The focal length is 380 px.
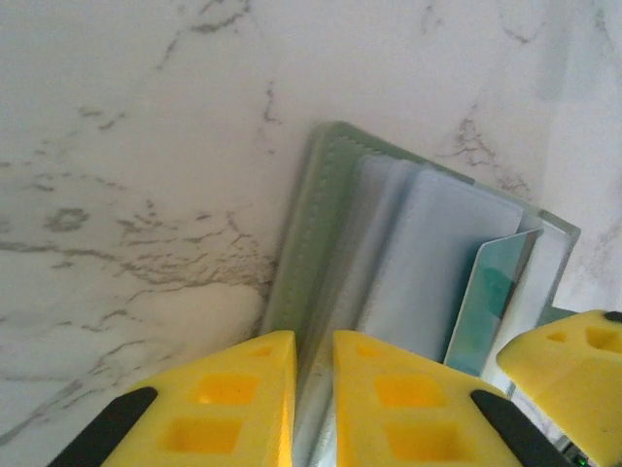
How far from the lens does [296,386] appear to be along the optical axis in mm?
101

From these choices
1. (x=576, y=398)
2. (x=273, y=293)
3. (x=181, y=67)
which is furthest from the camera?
(x=576, y=398)

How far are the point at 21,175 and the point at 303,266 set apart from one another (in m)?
0.06

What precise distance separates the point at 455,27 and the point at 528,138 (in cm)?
6.7

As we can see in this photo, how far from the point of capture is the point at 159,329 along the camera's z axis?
76 mm

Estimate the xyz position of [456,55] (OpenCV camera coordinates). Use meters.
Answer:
(0.042, -0.050, 0.108)

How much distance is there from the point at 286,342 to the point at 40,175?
2.15 inches

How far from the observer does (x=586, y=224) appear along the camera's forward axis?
22.7 cm

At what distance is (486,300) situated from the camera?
0.14m

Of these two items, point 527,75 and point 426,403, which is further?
point 527,75

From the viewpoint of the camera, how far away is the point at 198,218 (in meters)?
0.07

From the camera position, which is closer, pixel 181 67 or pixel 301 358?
pixel 181 67

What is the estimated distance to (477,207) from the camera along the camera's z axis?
0.380 ft

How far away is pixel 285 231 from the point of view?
0.09 m

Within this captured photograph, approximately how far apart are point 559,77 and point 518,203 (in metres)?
0.05

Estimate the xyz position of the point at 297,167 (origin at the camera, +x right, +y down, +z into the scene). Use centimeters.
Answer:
(-0.3, -1.4, 8.5)

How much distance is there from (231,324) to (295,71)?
2.24 inches

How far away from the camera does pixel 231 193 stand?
0.08 meters

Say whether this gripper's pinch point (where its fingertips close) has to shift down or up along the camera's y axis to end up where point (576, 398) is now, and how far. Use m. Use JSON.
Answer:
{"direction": "down", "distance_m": 0.024}

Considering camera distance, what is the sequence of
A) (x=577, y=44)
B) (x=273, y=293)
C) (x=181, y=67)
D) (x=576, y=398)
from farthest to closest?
(x=577, y=44), (x=576, y=398), (x=273, y=293), (x=181, y=67)

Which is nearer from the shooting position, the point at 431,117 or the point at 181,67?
the point at 181,67

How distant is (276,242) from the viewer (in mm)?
88

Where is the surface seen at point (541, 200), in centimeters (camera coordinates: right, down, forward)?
(10.7, -1.4, 17.4)

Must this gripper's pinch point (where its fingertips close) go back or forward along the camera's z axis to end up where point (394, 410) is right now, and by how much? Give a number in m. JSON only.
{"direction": "back", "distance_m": 0.037}

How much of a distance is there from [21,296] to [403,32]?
0.317 feet

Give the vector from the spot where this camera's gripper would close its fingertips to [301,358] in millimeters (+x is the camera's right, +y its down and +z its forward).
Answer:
(-3, 4, 6)

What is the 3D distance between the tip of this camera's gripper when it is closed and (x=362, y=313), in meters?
0.02
